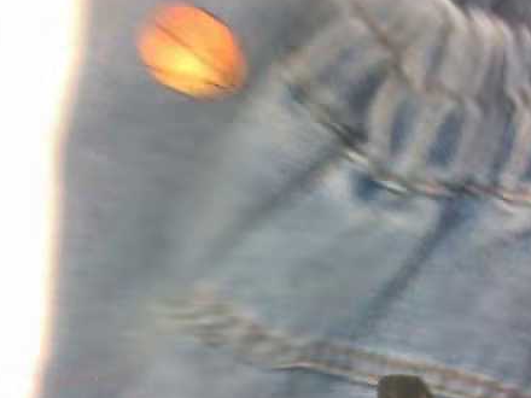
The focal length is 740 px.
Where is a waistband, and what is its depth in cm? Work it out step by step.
Location: (453, 98)
Endpoints: (466, 191), (484, 12)
Apparent span = sqrt((484 - 466)^2 + (191 - 12)^2) = 180 px
True span: about 5.8 cm
Distance = focal length * true span / apparent span = 740 * 5.8 / 180 = 23.8 cm
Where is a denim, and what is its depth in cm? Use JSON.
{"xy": [420, 194], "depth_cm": 25.6}
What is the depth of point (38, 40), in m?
0.256
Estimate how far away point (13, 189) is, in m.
0.264
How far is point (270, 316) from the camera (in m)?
0.268
